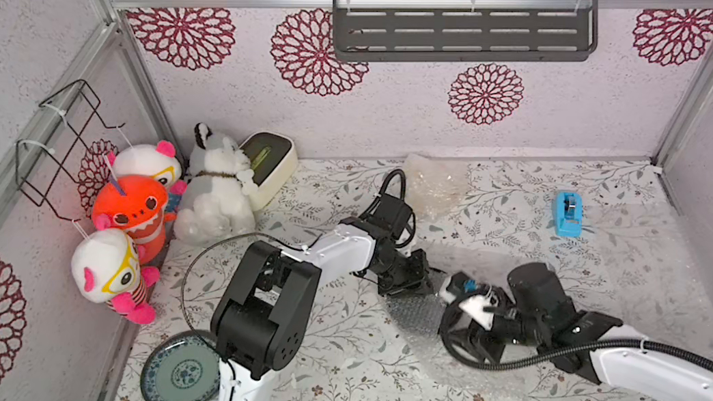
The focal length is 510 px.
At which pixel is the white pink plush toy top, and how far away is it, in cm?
(160, 160), 96.0 cm
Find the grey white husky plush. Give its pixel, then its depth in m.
(217, 205), 1.003 m
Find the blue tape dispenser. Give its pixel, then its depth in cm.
(569, 208), 110.4 cm
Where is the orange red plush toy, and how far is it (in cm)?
(133, 205), 90.7 cm
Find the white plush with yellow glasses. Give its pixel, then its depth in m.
(107, 268), 0.819 m
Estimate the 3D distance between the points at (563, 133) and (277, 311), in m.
0.91
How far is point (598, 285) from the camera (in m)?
1.02
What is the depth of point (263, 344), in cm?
56.1
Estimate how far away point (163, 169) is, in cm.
96.8
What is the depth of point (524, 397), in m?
0.86
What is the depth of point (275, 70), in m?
1.09
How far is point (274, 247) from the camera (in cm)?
60.6
